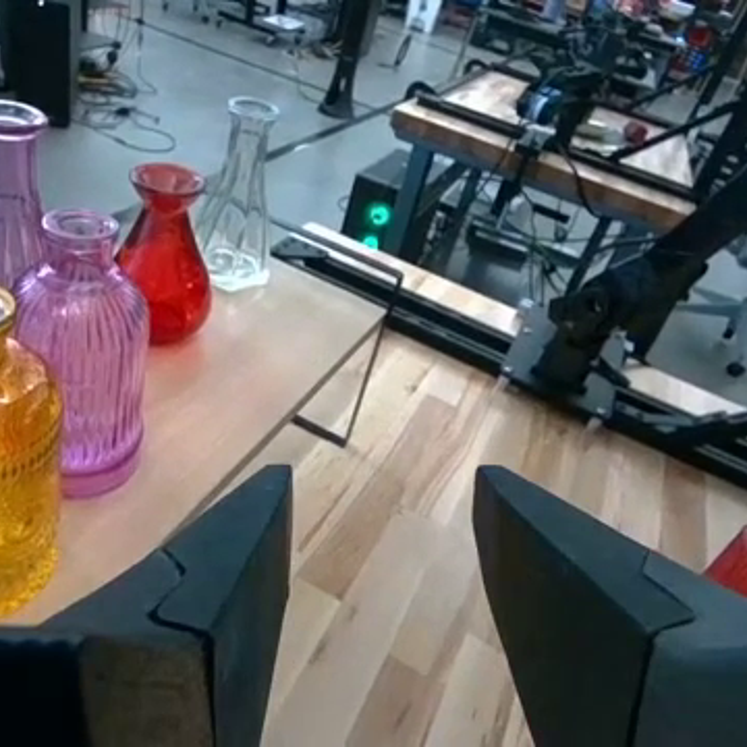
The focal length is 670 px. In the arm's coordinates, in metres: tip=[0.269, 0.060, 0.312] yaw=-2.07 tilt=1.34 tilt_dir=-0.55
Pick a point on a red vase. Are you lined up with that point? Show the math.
Red vase: pixel (158, 258)
Spot straight below the gripper: below the image
Gap right in the image ≈ -0.094 m
Gap up in the image ≈ 0.298 m
Image right, in the arm's axes = (cos(yaw), sin(yaw)) = (cos(-2.07), sin(-2.07)) = (-0.479, -0.878)
Image up, in the arm's axes = (-sin(yaw), cos(yaw)) = (0.878, -0.479)
Move = gap right × image right + gap up × image up = -0.094 × (-0.479, -0.878) + 0.298 × (0.878, -0.479) = (0.307, -0.060) m
Goal = tip + move = (0.269, 0.060) + (0.307, -0.060) = (0.576, 0.000) m
Length of the move = √(0.307² + (-0.060)²) = 0.313 m
Lined up (within 0.02 m)? 0.313 ≥ 0.02, so no
